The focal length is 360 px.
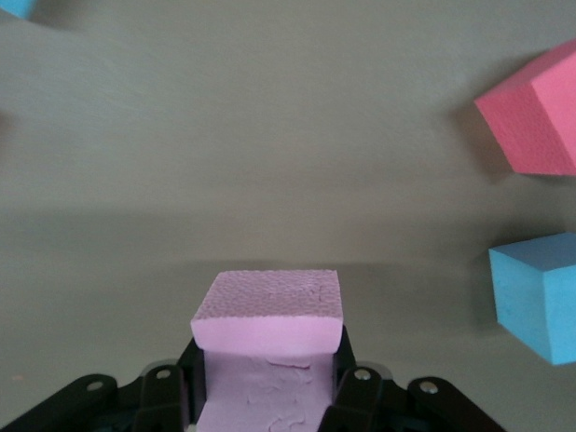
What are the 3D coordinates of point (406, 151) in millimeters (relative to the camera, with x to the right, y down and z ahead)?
(82, -45, 249)

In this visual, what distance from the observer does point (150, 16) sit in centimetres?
24.0

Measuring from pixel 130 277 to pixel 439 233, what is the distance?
22.8 cm

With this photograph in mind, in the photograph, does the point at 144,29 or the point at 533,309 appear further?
the point at 144,29

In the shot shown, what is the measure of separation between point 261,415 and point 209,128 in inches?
7.23

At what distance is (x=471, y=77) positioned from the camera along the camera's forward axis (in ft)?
0.791

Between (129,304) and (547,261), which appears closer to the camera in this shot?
(547,261)

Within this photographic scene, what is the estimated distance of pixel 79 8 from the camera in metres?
0.240

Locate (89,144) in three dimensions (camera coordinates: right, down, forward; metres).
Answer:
(-0.139, -0.050, 0.253)

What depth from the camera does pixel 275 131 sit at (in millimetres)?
249

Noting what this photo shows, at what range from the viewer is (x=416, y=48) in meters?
0.239

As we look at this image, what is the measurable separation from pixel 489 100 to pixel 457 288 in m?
0.132

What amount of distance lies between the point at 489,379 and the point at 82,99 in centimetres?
36.3

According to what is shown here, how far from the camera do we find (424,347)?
26.9 cm

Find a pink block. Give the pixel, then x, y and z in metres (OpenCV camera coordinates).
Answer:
[268,315], at (-0.007, 0.036, 0.130)

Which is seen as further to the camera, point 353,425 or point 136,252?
point 136,252

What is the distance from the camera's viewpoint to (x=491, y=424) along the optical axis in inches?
3.55

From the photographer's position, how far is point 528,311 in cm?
22.1
